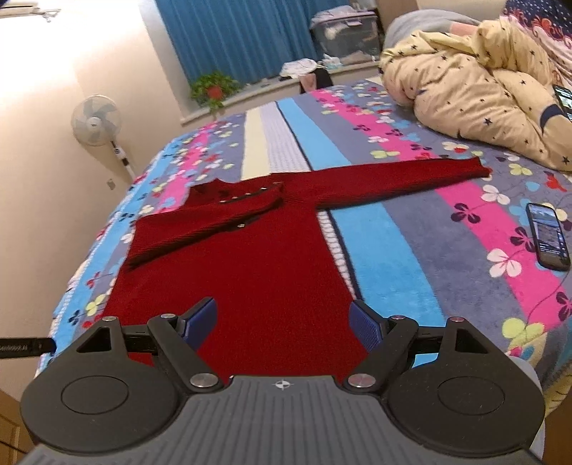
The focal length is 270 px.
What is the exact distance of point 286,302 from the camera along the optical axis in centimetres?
37.3

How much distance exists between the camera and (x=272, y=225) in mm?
515

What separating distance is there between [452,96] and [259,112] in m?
1.107

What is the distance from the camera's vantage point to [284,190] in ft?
1.948

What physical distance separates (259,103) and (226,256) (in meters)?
1.856

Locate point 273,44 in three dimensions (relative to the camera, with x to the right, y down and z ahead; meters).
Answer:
(-0.091, -1.898, 2.106)

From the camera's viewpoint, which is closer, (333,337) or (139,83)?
(333,337)

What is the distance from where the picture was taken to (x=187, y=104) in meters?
2.078

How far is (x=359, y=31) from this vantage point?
1.631 metres

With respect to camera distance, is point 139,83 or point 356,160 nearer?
point 356,160

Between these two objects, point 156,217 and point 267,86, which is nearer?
point 156,217

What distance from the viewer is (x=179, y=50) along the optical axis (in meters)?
2.038

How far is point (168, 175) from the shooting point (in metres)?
1.051

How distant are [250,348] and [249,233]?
0.248 meters

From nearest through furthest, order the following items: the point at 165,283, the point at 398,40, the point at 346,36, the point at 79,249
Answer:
the point at 165,283 < the point at 398,40 < the point at 79,249 < the point at 346,36

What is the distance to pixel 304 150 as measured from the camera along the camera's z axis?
31.64 inches

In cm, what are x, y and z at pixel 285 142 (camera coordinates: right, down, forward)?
(1.1, -34.2, 90.2)

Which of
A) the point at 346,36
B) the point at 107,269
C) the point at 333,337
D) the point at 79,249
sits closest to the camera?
the point at 333,337

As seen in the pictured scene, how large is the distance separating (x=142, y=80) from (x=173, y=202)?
1.649m

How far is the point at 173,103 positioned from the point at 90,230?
119.5cm

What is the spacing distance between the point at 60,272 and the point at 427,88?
2.021m

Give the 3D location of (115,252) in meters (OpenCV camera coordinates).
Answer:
(-0.491, 0.037, 0.678)

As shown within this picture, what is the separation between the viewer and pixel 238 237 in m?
0.523
